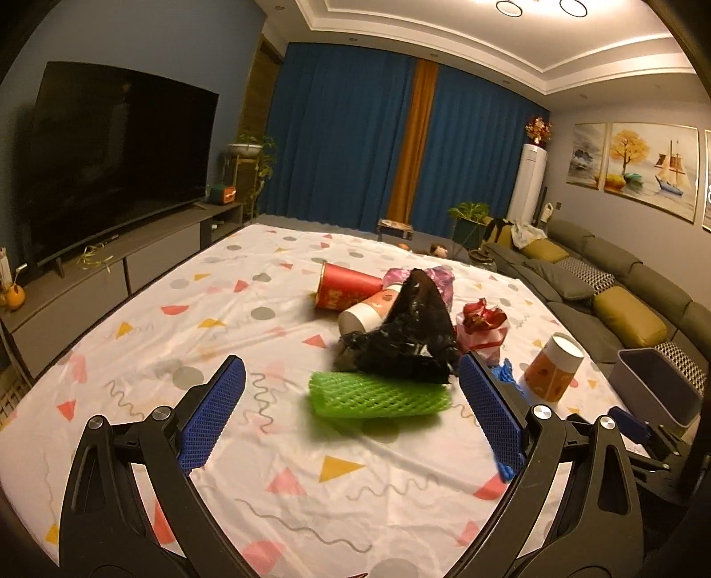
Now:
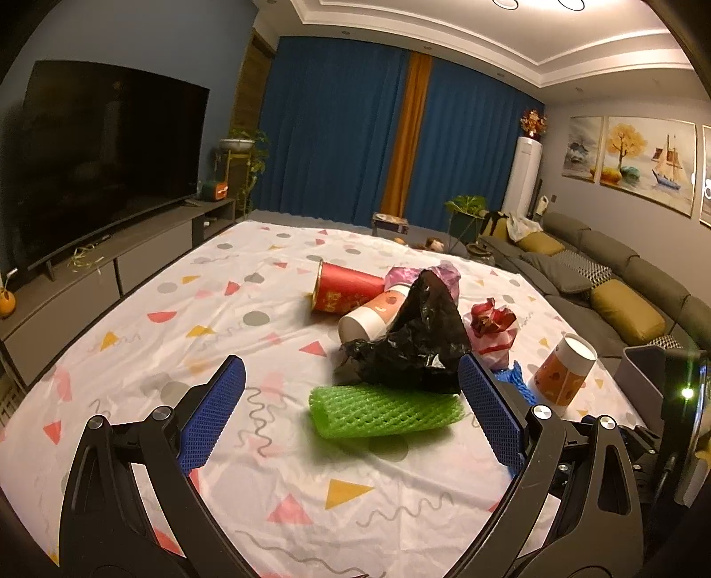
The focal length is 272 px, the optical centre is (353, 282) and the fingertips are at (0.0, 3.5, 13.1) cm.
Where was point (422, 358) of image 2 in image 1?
[410, 347]
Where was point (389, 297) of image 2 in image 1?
[385, 295]
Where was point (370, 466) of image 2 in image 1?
[362, 446]
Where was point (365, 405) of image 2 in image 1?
[358, 388]
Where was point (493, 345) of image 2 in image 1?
[483, 342]
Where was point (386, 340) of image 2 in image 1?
[379, 331]
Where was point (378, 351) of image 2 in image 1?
[372, 341]
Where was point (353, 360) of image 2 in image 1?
[350, 350]
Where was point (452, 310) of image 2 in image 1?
[439, 305]
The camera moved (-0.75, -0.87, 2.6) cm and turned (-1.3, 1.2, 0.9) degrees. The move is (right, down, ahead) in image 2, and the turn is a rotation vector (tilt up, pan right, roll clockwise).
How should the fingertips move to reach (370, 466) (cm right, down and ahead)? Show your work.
In image 1: (362, 446)
Lens distortion: too large to triangulate
Depth by eye ~ 16.8 cm
Right of the camera ~ 1.2 cm
Down from the camera ~ 13.7 cm
Offset = (right, down, depth) - fingertips = (1.2, 13.7, 16.8) - (0.0, 3.5, 13.1) = (1.2, 10.2, 3.7) cm
Between the fingers? no
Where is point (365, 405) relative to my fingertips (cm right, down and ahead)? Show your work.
In image 1: (358, 388)
Lens distortion: too large to triangulate
Depth by eye ~ 18.3 cm
Right of the camera ~ 0.8 cm
Down from the camera ~ 8.9 cm
Offset = (right, down, depth) - fingertips = (0.8, 8.9, 18.3) - (0.0, 3.5, 13.1) = (0.8, 5.4, 5.2) cm
Between the fingers? no
